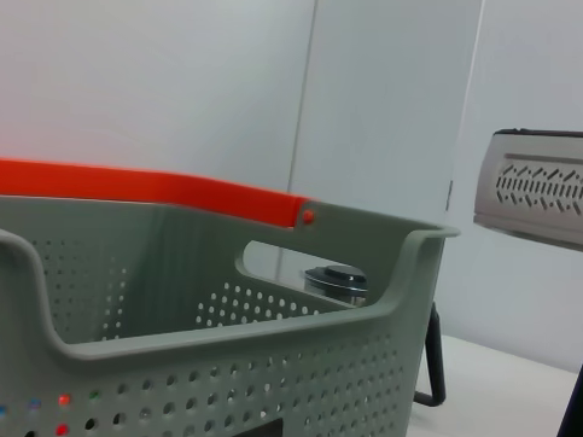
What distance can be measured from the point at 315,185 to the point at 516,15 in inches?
15.60

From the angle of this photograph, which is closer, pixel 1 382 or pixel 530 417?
pixel 1 382

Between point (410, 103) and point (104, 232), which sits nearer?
point (104, 232)

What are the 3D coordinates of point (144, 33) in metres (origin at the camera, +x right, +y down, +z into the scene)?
(-0.108, -0.136, 0.536)

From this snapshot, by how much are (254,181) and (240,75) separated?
96 millimetres

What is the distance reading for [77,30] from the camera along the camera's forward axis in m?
0.49

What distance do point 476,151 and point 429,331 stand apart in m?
0.42

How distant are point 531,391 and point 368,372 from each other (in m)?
0.50

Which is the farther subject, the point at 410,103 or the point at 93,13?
the point at 410,103

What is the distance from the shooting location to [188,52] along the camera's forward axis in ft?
1.88

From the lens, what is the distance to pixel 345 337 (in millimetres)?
331

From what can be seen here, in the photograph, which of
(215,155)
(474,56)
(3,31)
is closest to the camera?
(3,31)

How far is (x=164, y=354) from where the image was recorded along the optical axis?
243mm

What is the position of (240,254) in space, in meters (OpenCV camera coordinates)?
(-0.036, 0.026, 0.526)

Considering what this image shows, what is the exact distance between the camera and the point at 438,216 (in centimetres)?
97.2

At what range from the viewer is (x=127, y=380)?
0.24 metres

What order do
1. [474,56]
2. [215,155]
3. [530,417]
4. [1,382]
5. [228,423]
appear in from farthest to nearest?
[474,56] → [530,417] → [215,155] → [228,423] → [1,382]

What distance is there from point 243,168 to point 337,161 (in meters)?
0.14

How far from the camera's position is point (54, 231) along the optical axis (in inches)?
19.17

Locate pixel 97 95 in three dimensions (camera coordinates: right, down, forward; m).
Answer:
(-0.137, -0.087, 0.515)

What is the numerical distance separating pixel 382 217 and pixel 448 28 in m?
0.51

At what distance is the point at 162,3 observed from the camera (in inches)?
21.37

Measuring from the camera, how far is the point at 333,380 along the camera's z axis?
1.086 ft
